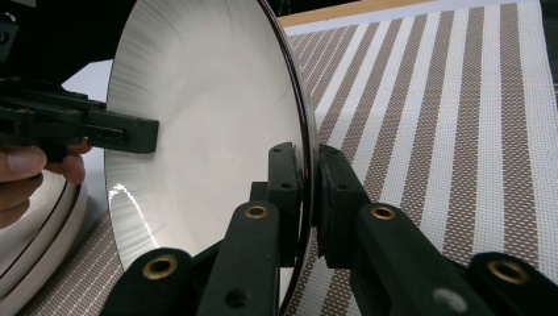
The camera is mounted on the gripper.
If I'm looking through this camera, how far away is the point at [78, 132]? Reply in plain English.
The point at [78, 132] sits 171 millimetres from the camera.
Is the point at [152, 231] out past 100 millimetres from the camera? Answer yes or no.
yes
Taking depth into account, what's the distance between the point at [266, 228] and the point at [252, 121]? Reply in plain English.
distance from the point at [266, 228] to the point at [252, 121] is roughly 88 millimetres
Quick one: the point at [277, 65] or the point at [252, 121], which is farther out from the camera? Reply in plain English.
Comparing the point at [277, 65] and the point at [252, 121], the more distant object is the point at [252, 121].
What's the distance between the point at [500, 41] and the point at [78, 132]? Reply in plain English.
The point at [500, 41] and the point at [78, 132] sit about 302 millimetres from each other.
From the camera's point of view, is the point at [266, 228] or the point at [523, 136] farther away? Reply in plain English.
In terms of distance to the camera, between the point at [523, 136] and the point at [266, 228] the larger belongs to the point at [523, 136].
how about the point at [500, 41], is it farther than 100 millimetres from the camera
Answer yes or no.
yes
